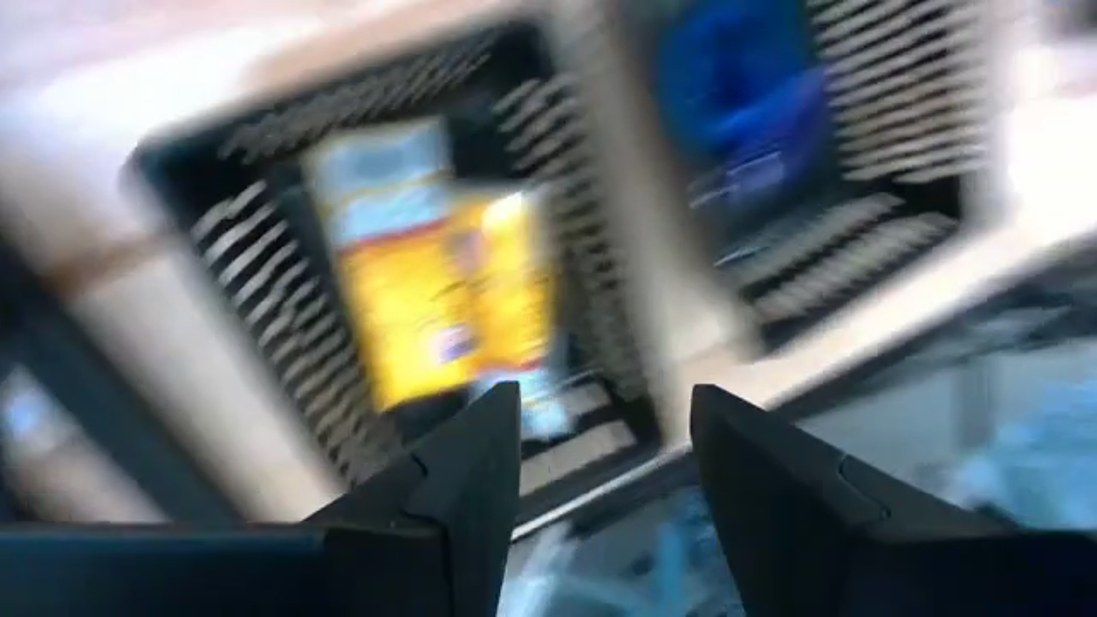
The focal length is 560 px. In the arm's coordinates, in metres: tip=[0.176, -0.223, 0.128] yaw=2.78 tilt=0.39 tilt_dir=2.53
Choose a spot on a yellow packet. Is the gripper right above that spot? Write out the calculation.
Yellow packet: at (446, 273)
Spot straight below the gripper: (479, 259)
Gap right in the picture ≈ -0.010 m
Gap up in the picture ≈ -0.005 m
Picture right, in the arm's axes = (cos(yaw), sin(yaw)) = (cos(2.78), sin(2.78)) = (-0.935, 0.354)
Picture up, in the arm's axes = (-sin(yaw), cos(yaw)) = (-0.354, -0.935)
Move = gap right × picture right + gap up × picture up = -0.010 × (-0.935, 0.354) + (-0.005) × (-0.354, -0.935) = (0.011, 0.001) m
New position = tip + move = (0.176, -0.223) + (0.011, 0.001) = (0.187, -0.222) m
Length of the move = √(0.011² + 0.001²) = 0.011 m
Lined up (within 0.02 m)? 0.011 < 0.02, so yes
